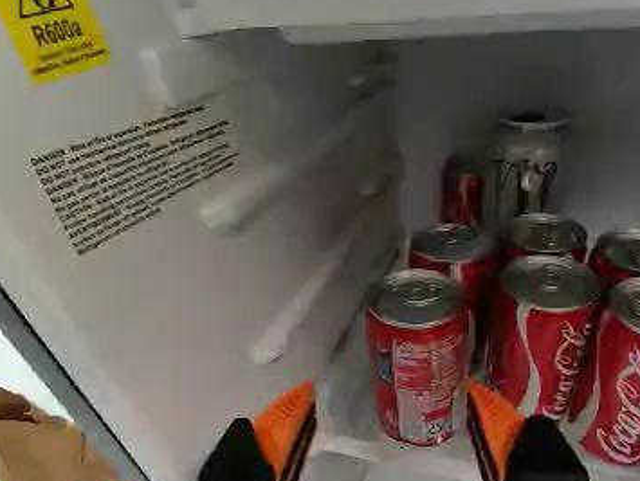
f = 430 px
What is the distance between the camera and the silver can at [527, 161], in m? 0.308 m
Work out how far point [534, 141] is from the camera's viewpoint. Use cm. 30.2 cm
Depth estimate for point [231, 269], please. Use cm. 21.6 cm
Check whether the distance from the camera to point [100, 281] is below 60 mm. no
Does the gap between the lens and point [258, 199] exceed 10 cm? yes
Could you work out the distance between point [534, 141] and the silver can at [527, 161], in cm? 1.4 cm
